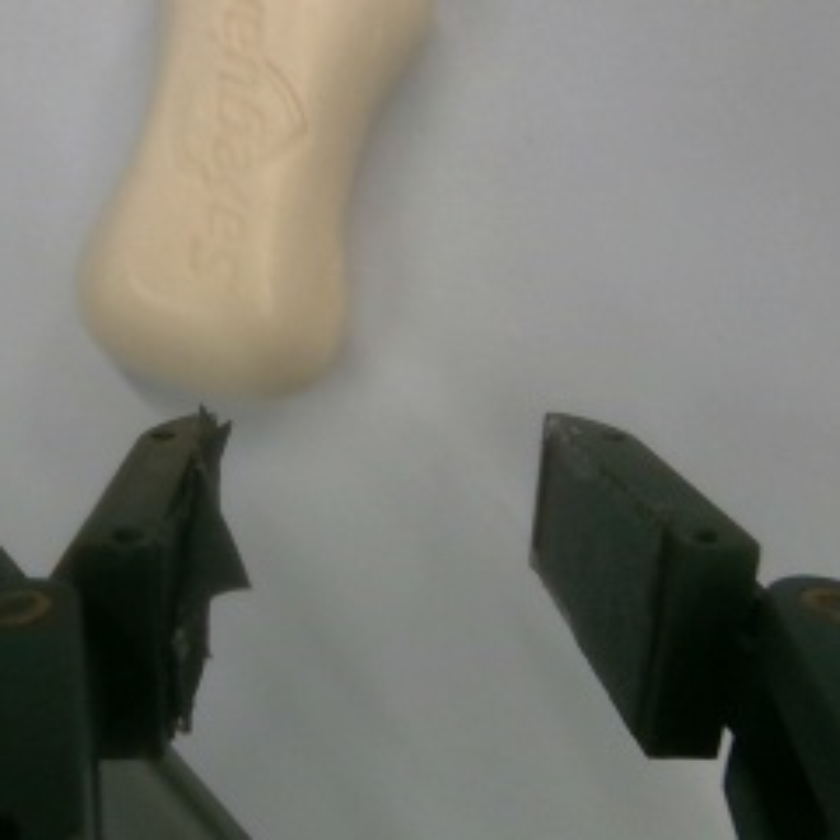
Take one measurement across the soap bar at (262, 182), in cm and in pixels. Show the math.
Real size: about 3.7 cm
Edge pixels: (139, 148), (345, 206)
Apparent size = sqrt((345 - 139)^2 + (206 - 148)^2) = 214 px
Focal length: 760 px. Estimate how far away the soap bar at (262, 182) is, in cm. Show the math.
Distance from the camera = focal length * real size / apparent size = 760 * 3.7 / 214 = 13.1 cm
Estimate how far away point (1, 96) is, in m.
0.16
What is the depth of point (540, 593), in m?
0.15
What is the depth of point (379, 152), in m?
0.15
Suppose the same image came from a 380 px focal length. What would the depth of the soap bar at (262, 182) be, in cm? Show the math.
Distance from the camera = focal length * real size / apparent size = 380 * 3.7 / 214 = 6.6 cm
